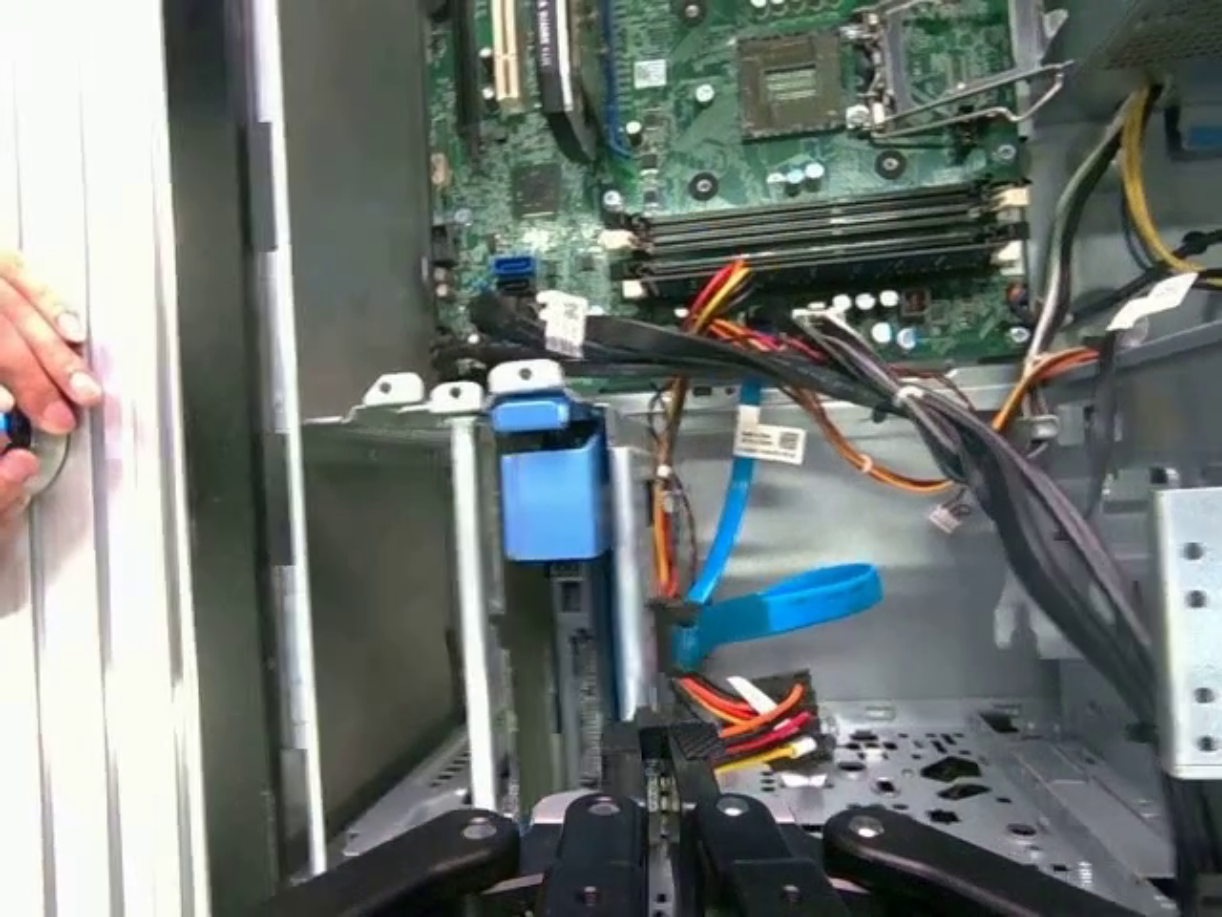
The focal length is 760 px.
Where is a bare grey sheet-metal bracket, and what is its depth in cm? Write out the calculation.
Pixel: (1186, 516)
Edges: (1186, 490), (1186, 778)
Apparent size = 778 - 490 = 288 px
Real size: about 6.0 cm
Distance = focal length * real size / apparent size = 760 * 6.0 / 288 = 15.8 cm
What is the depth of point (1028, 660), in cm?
30.9
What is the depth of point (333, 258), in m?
0.24
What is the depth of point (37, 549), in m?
0.39
